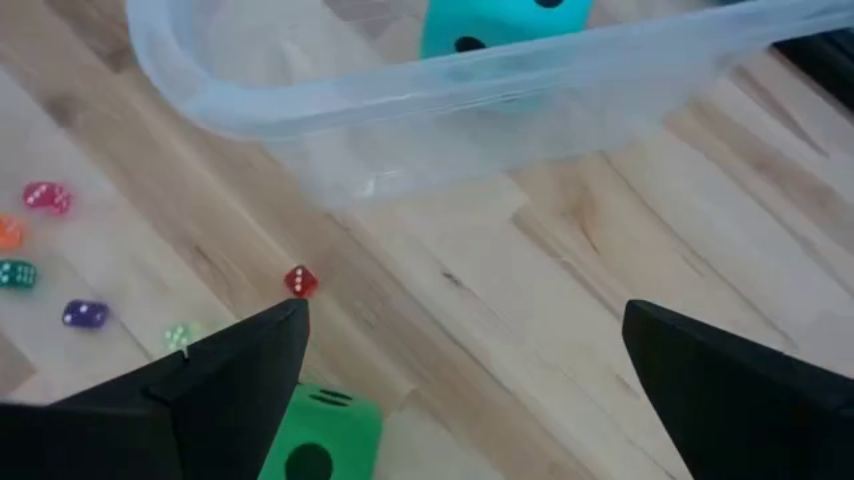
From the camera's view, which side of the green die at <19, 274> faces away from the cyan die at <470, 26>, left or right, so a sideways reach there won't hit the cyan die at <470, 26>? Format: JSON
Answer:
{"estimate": "left"}
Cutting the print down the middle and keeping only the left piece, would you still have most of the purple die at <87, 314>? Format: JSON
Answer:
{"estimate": "yes"}
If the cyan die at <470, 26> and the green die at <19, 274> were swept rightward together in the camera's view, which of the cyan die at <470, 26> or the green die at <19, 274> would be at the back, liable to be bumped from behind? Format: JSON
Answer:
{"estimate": "the green die"}
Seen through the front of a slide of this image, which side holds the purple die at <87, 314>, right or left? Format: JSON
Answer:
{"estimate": "left"}
